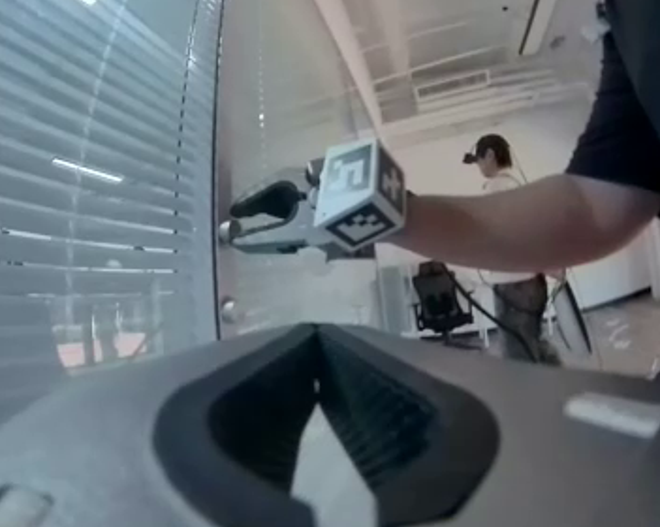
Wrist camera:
Query: How far does the camera sit from pixel (424, 102)?
Result: 2.714 m
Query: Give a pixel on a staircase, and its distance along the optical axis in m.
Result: staircase not visible
Query: Locate a person with one point.
Result: (501, 236)
Query: What is the depth value of pixel (365, 221)?
Result: 0.253 m
